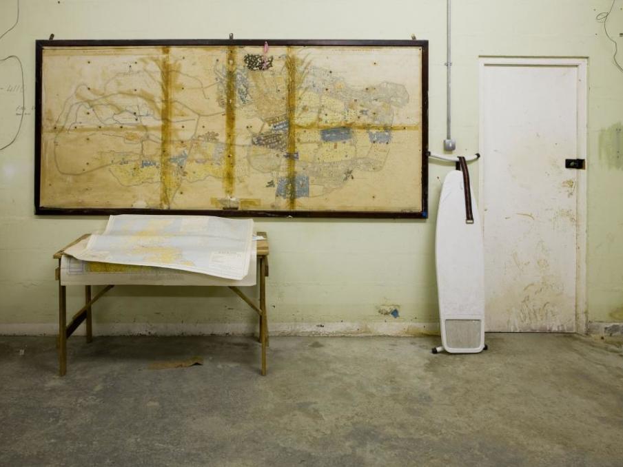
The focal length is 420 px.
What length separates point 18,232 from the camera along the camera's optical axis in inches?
115

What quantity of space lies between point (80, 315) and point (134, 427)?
1.04 metres

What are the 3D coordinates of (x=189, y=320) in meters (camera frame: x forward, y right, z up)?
(2.97, -0.87, -0.62)

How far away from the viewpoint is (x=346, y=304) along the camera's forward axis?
117 inches

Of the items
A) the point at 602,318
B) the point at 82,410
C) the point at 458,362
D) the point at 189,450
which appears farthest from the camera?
the point at 602,318

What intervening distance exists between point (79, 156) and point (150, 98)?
631mm

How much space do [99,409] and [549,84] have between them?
3.40m

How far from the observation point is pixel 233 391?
7.06 ft

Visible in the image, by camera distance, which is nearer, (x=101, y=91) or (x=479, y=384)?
(x=479, y=384)

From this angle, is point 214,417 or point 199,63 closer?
point 214,417

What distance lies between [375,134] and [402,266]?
941 millimetres

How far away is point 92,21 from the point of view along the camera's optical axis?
2855 millimetres

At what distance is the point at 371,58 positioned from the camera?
286cm

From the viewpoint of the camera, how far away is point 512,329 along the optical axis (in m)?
3.04

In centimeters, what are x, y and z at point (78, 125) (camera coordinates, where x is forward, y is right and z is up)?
(286, -160, 74)

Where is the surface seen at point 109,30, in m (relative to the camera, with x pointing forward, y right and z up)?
(2.86, -1.39, 1.39)

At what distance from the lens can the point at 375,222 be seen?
2951 millimetres

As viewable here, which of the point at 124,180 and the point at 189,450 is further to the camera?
the point at 124,180

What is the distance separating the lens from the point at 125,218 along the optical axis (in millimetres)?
2648

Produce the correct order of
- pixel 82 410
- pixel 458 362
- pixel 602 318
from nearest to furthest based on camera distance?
pixel 82 410
pixel 458 362
pixel 602 318

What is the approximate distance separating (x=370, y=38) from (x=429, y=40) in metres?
0.41

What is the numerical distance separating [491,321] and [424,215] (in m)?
0.93

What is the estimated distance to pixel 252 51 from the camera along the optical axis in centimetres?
285
